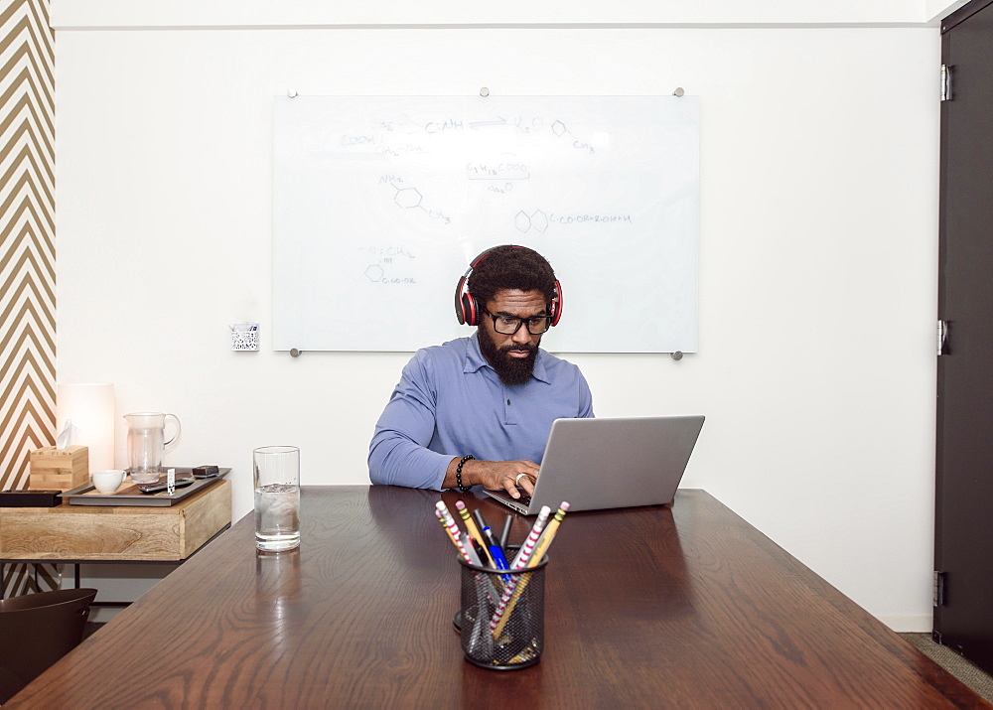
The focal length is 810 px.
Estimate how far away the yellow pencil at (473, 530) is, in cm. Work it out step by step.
Edge pixels: (458, 500), (490, 568)
Actual size parallel to the image plane ~ 9.3 cm
Size in pixels = sqrt((490 - 458)**2 + (568 - 500)**2) = 75 px
Distance from the camera = focal length * actual size / size in pixels = 810 * 9.3 / 75 = 100.4 cm
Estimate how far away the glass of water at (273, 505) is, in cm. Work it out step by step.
Edge pixels: (276, 445), (276, 553)
Actual size parallel to the image plane ~ 18.7 cm
Size in pixels = 553 - 445 = 108 px
Distance from the camera = focal length * actual size / size in pixels = 810 * 18.7 / 108 = 140.2 cm
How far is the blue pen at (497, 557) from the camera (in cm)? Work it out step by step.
Edge pixels: (483, 527), (509, 579)
Actual size parallel to the image plane ~ 7.3 cm
Size in pixels = sqrt((509 - 483)**2 + (579 - 527)**2) = 58 px
Distance from the camera = focal length * actual size / size in pixels = 810 * 7.3 / 58 = 101.9 cm
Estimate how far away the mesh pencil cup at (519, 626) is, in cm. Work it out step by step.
Edge pixels: (495, 570), (495, 670)
Actual size parallel to the image plane ~ 11.4 cm
Size in pixels = 670 - 570 = 100 px
Distance from the camera = focal length * actual size / size in pixels = 810 * 11.4 / 100 = 92.3 cm
